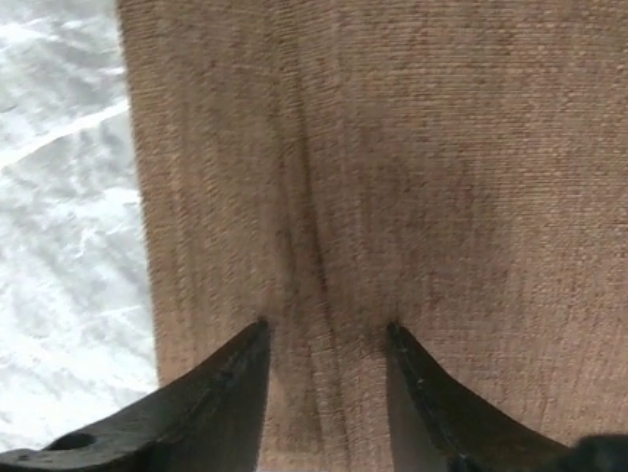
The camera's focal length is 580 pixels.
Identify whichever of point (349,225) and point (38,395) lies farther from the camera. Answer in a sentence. Point (38,395) sits farther back.
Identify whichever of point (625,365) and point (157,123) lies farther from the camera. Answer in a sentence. Point (625,365) sits farther back.
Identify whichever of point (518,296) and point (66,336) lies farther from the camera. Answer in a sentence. Point (66,336) sits farther back.
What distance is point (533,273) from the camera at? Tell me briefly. Maybe 13.2 centimetres.
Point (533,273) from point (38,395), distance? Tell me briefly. About 14.7 centimetres apart.
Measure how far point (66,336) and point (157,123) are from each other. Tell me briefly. Roughly 7.3 centimetres.
